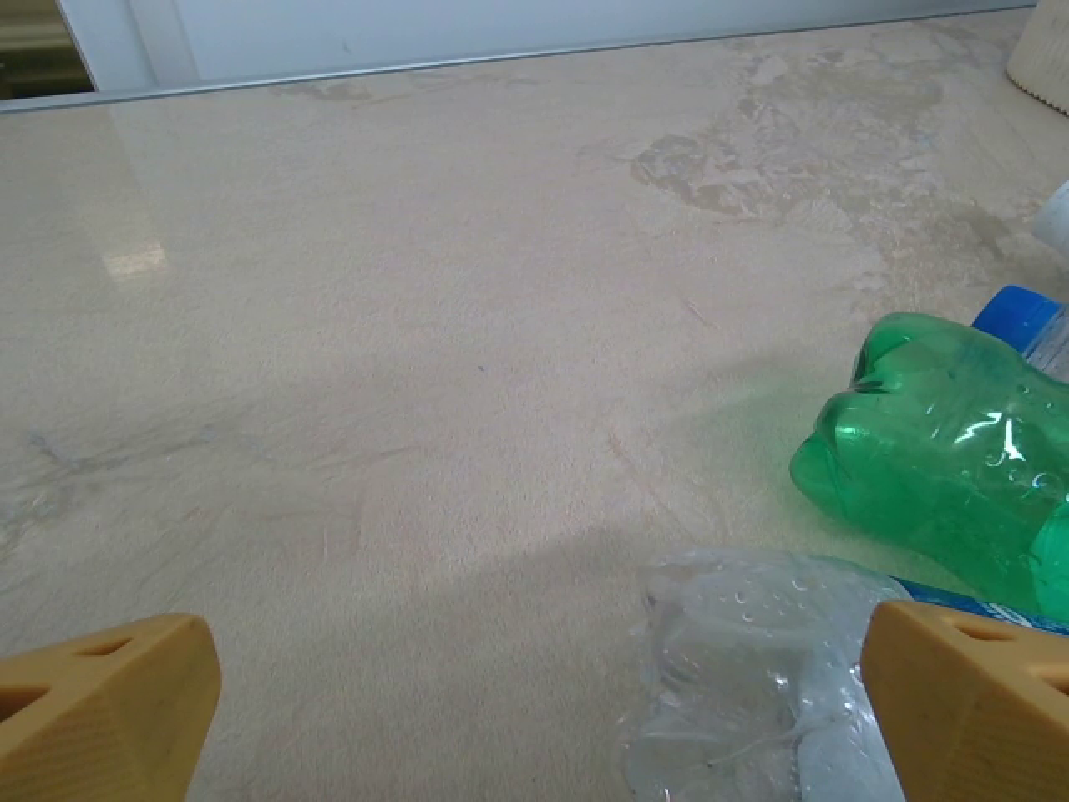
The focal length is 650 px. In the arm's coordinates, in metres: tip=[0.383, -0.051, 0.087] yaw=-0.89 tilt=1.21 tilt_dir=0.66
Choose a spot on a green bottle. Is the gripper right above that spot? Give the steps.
Green bottle: pixel (936, 453)
Where the gripper would land: (518, 765)
Offset right in the image ≈ 0.097 m
Offset up in the image ≈ 0.056 m
Image right, in the arm's axes = (cos(yaw), sin(yaw)) = (cos(-0.89), sin(-0.89)) = (0.629, -0.777)
Image up, in the arm's axes = (-sin(yaw), cos(yaw)) = (0.777, 0.629)
Move = offset right × image right + offset up × image up = 0.097 × (0.629, -0.777) + 0.056 × (0.777, 0.629) = (0.105, -0.040) m
Goal = tip + move = (0.383, -0.051) + (0.105, -0.040) = (0.488, -0.091) m
Distance to move = √(0.105² + (-0.040)²) = 0.112 m
Lined up (within 0.02 m)? 0.112 ≥ 0.02, so no
